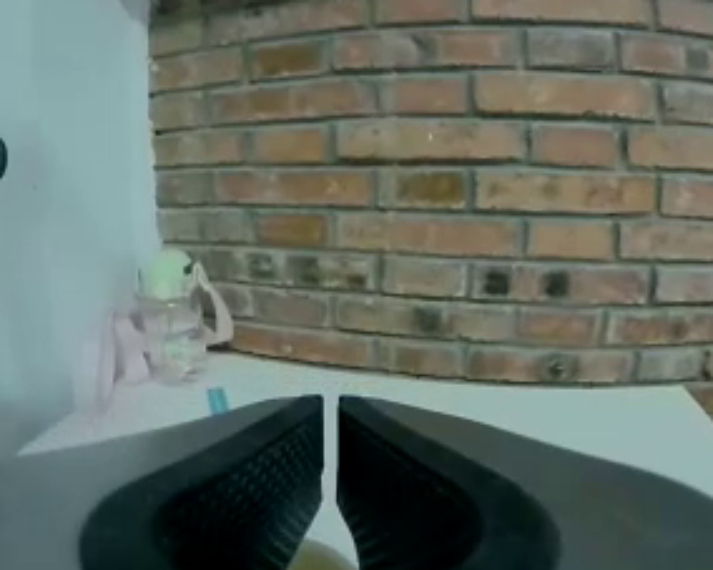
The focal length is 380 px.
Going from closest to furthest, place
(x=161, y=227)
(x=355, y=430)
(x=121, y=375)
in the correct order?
(x=355, y=430) < (x=121, y=375) < (x=161, y=227)

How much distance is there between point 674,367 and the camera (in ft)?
1.51

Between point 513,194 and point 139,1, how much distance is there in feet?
2.01

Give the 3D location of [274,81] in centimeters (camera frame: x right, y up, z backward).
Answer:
(-10.9, 26.9, -44.7)

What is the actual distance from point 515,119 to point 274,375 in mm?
468

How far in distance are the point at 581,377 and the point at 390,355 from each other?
0.879 ft

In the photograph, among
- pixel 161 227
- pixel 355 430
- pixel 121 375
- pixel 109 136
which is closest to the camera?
pixel 355 430

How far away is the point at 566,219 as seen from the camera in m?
0.43

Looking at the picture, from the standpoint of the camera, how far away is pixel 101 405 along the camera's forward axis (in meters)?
0.43

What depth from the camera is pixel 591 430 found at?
1.368 feet

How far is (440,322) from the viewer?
50.6 centimetres

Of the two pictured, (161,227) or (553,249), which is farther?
(161,227)

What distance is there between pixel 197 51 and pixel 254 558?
579mm

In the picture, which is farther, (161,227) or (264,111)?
(161,227)

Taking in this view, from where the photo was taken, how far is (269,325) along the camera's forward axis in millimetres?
563

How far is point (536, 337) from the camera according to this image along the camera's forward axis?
0.49 metres

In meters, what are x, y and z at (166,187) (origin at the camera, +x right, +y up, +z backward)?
(-0.293, 0.144, -0.528)

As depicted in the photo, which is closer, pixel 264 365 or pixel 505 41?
pixel 505 41

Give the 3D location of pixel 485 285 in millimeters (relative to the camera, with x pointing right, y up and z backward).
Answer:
(165, -3, -477)

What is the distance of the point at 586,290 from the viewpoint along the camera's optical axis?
0.45 meters

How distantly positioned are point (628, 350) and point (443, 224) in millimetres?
313

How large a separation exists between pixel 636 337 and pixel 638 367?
0.159 ft

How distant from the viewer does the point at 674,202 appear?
39.4 centimetres
